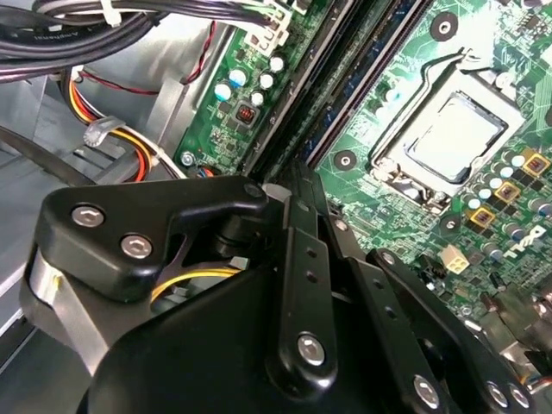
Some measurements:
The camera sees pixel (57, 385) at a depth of 6.6 inches.
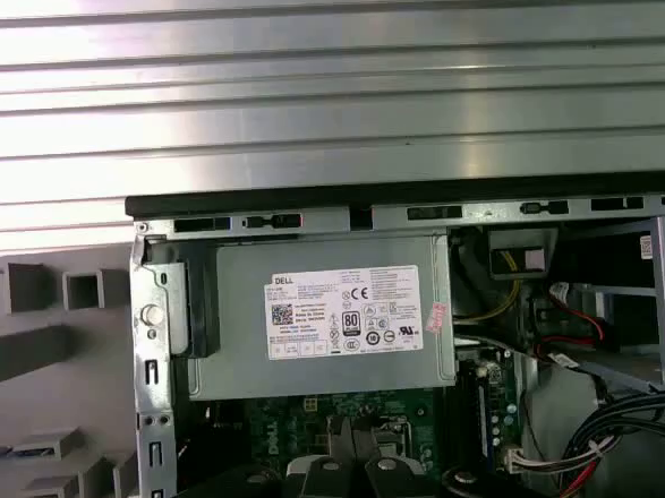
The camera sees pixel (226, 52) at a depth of 15.1 inches.
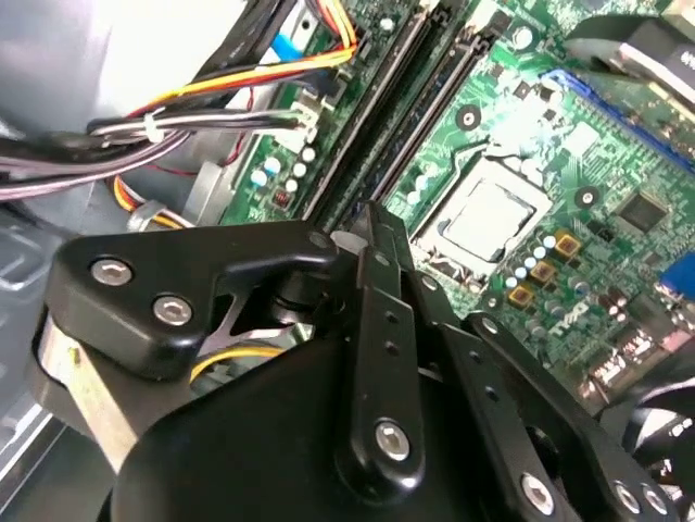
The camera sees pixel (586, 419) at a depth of 3.9 inches.
